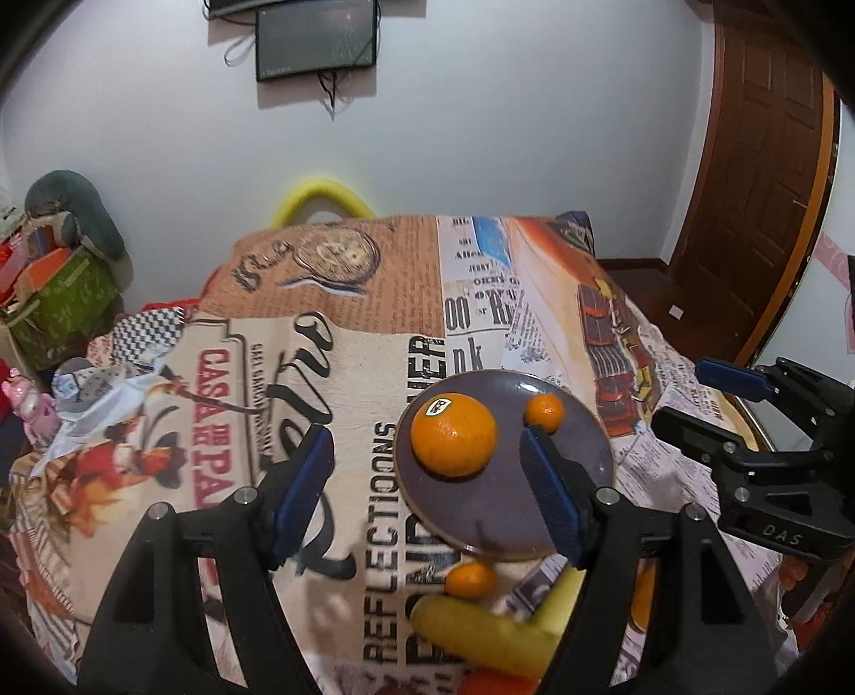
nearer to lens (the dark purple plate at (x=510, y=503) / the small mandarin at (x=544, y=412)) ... the dark purple plate
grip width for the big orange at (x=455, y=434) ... 6.5 centimeters
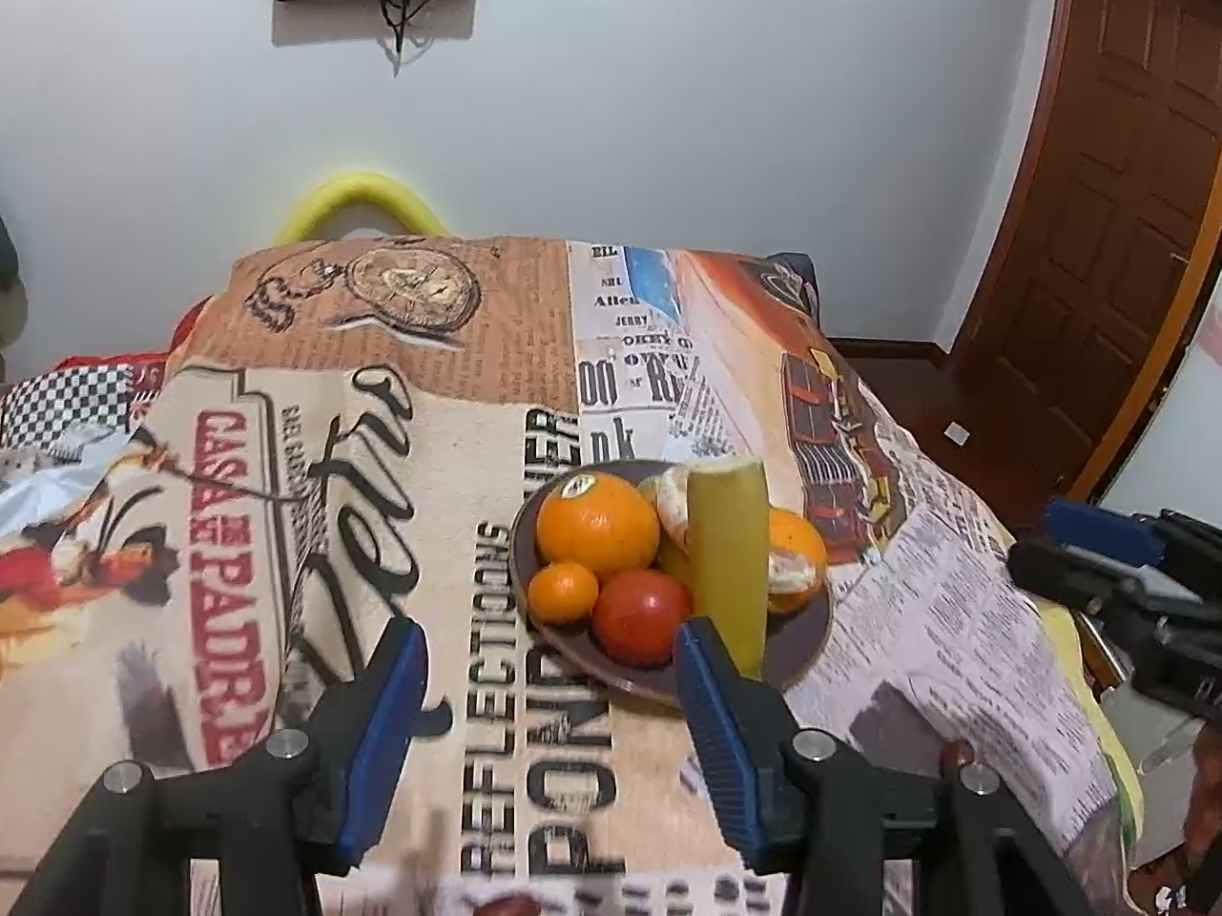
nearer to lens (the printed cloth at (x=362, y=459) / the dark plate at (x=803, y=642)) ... the dark plate
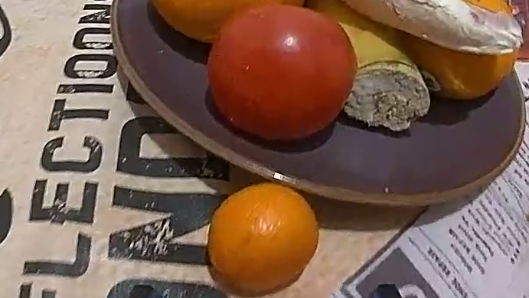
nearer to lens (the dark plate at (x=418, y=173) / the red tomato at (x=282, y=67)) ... the red tomato
